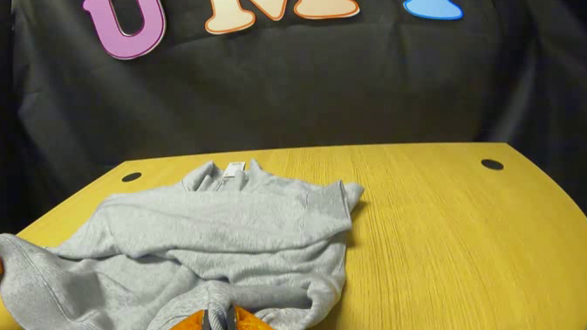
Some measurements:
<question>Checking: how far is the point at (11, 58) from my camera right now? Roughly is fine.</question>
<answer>approximately 23 in</answer>
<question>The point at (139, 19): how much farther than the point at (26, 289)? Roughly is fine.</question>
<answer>approximately 18 in</answer>
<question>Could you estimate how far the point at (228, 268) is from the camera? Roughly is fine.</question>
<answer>approximately 11 in</answer>
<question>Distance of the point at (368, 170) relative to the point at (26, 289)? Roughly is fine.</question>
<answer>approximately 23 in</answer>
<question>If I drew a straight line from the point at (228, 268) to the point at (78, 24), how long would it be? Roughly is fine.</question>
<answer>approximately 36 in</answer>
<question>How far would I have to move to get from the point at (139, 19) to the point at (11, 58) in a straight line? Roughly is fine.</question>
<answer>approximately 25 in</answer>
